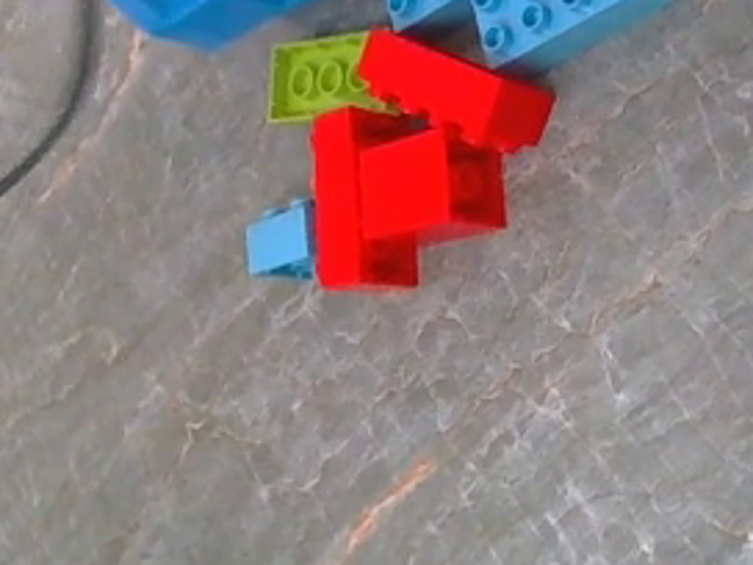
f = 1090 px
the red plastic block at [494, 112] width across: 2.3 centimetres.
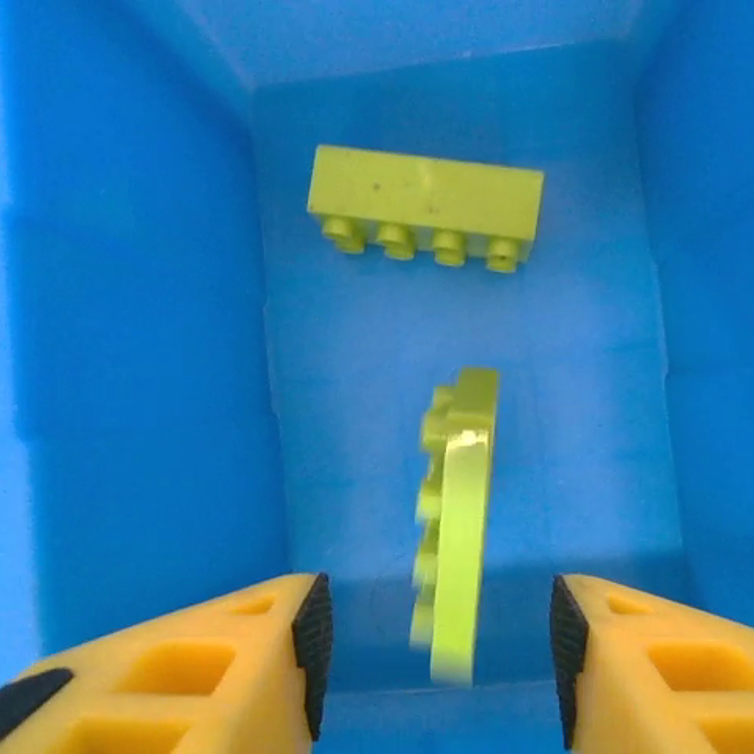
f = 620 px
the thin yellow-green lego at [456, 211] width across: 2.8 centimetres.
